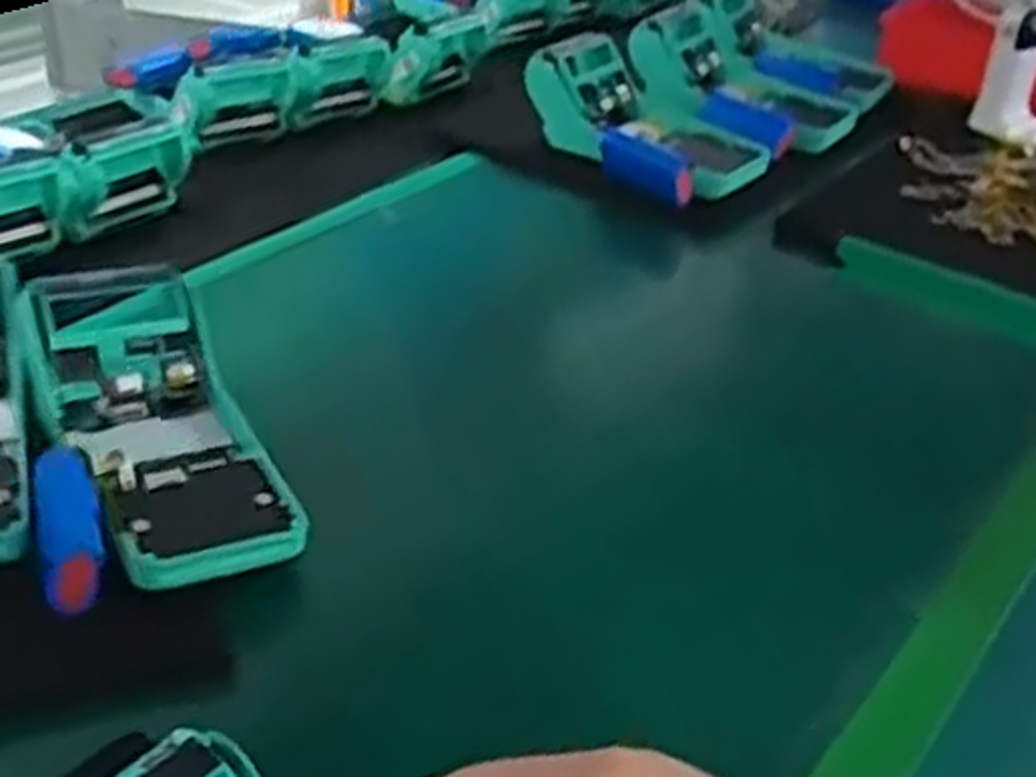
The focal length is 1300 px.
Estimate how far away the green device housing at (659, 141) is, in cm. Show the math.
Endpoints: (534, 52), (732, 194)
True size ≈ 16.9 cm
Size in the image = √((732 - 534)² + (194 - 52)²) = 244 px
Distance from the camera = focal length · true size / size in the image = 1300 · 16.9 / 244 = 90.0 cm
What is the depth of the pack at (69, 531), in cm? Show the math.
Endpoints: (58, 445), (78, 614)
True size ≈ 6.7 cm
Size in the image = √((78 - 58)² + (614 - 445)²) = 170 px
Distance from the camera = focal length · true size / size in the image = 1300 · 6.7 / 170 = 51.2 cm
